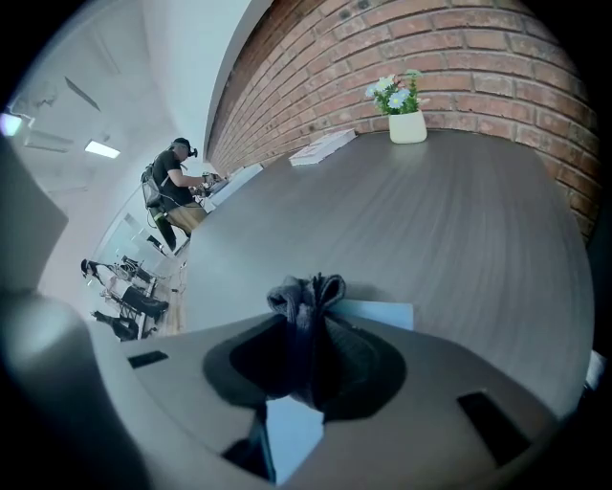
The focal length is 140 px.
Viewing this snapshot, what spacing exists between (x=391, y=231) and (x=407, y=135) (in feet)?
1.082

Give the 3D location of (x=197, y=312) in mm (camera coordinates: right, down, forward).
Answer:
(-207, 137, 224)

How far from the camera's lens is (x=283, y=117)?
680mm

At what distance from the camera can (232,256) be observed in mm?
290

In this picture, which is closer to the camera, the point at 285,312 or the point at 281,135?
the point at 285,312

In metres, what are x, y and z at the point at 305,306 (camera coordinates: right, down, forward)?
(0.000, 0.045, 0.095)

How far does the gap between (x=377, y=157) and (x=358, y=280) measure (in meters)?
0.321

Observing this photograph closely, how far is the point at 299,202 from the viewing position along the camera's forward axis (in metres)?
0.312

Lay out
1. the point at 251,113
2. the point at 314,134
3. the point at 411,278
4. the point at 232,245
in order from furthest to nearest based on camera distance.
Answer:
the point at 251,113 → the point at 314,134 → the point at 232,245 → the point at 411,278

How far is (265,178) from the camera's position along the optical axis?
636mm

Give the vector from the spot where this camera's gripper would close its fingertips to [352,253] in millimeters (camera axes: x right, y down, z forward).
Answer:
(64, -39, 61)

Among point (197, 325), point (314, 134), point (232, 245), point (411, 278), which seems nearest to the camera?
point (411, 278)

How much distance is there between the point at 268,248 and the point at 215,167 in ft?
12.767

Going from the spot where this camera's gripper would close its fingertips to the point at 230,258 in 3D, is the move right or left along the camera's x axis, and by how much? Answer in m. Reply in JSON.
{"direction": "left", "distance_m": 0.152}

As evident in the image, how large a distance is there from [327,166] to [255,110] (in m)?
0.868

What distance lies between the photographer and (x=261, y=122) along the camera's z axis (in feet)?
2.736

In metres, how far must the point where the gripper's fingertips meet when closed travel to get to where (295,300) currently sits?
0.016

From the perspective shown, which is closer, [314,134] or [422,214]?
[422,214]

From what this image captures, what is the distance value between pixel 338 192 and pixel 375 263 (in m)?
0.173

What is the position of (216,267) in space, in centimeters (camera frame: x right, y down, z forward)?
(-20.1, 5.9, 29.6)

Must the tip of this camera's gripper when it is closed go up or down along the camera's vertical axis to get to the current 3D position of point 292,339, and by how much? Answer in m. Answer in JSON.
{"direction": "down", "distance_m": 0.018}

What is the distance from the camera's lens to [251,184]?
68.9 centimetres

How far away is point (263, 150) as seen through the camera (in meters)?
1.105

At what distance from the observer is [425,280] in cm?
10.8

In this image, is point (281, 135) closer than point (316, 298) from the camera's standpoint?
No

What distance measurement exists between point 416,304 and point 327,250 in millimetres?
118

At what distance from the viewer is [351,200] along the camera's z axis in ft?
0.771
